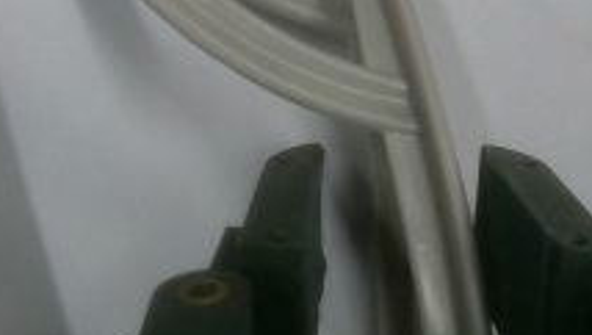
- Please tell me the depth of the surface at column 502, row 319 as seen from the camera. [centimeters] Digits only.
= 8.0
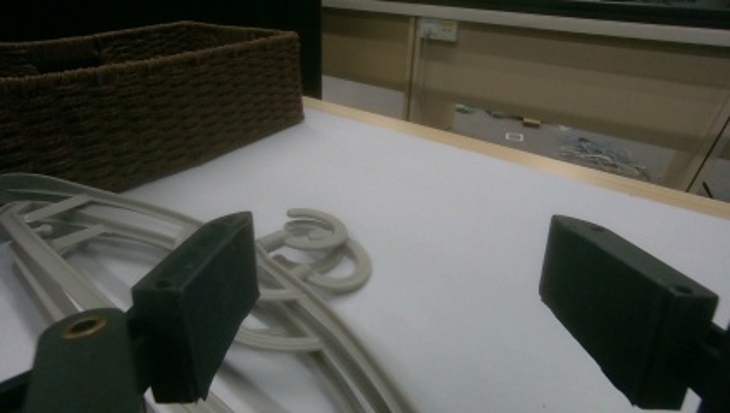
- Please tell me the depth of the surface at column 680, row 369 as seen from the camera. [centimeters] Digits only.
= 6.5
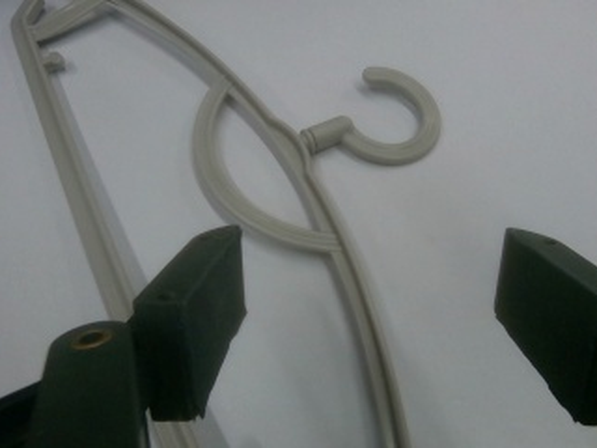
- Please tell me the depth of the surface at column 310, row 292 as seen from the camera. [centimeters] Digits only.
= 17.6
